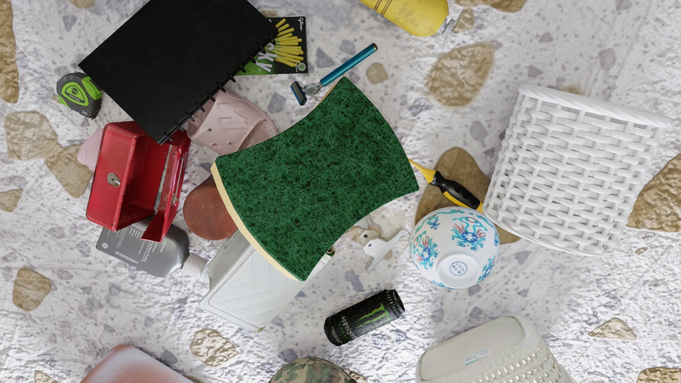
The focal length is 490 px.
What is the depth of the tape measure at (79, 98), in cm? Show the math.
Endpoints: (57, 81), (101, 105)
Real span ≈ 7.8 cm
Apparent span = √((101 − 57)² + (105 − 81)²) = 50 px
Depth = focal length × real span ÷ apparent span = 490 × 7.8 ÷ 50 = 76.4 cm
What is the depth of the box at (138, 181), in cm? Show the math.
Endpoints: (134, 121), (112, 230)
Real span ≈ 17.0 cm
Apparent span = √((134 − 112)² + (230 − 121)²) = 111 px
Depth = focal length × real span ÷ apparent span = 490 × 17.0 ÷ 111 = 75.0 cm
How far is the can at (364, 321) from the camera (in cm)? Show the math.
Endpoints: (325, 335), (401, 299)
Real span ≈ 14.2 cm
Apparent span = √((401 − 325)² + (335 − 299)²) = 84 px
Depth = focal length × real span ÷ apparent span = 490 × 14.2 ÷ 84 = 82.8 cm
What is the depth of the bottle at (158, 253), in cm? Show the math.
Endpoints: (103, 228), (201, 272)
Real span ≈ 18.0 cm
Apparent span = √((201 − 103)² + (272 − 228)²) = 107 px
Depth = focal length × real span ÷ apparent span = 490 × 18.0 ÷ 107 = 82.4 cm
